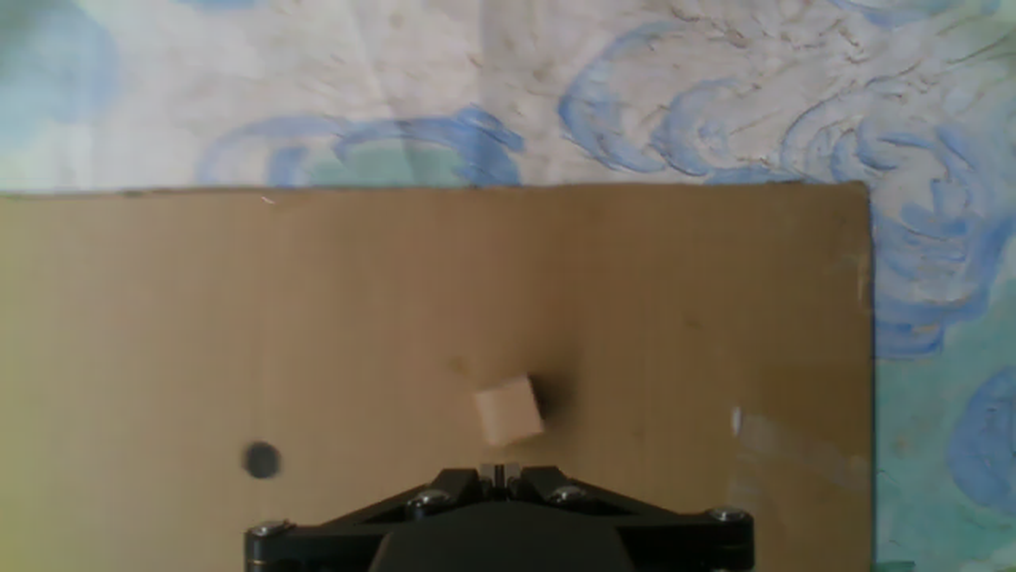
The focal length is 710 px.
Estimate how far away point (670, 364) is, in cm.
40.4
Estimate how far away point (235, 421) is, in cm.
39.2
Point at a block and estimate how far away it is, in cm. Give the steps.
Pixel: (505, 402)
Endpoints: (500, 384), (516, 440)
Size in the image = √((516 - 500)² + (440 - 384)²) = 58 px
True size ≈ 3.0 cm
Distance from the camera = focal length × true size / size in the image = 710 × 3.0 / 58 = 36.7 cm
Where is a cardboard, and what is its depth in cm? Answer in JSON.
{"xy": [297, 320], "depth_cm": 39.5}
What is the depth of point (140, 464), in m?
0.390
